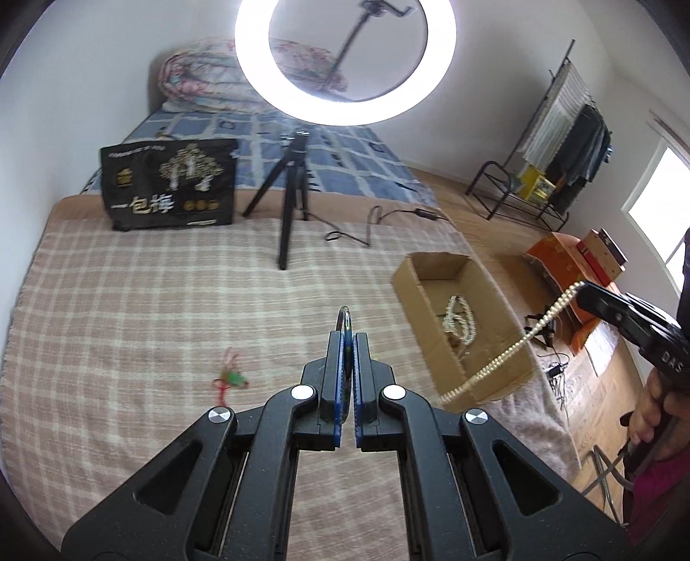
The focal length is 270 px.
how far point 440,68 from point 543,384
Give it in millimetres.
581 mm.
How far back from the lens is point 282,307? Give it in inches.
13.7 in.
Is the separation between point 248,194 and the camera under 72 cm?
Yep.
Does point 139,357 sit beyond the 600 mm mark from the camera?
Nope.
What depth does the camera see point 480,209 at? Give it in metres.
1.814 m.
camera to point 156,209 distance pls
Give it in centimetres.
32.9 cm.
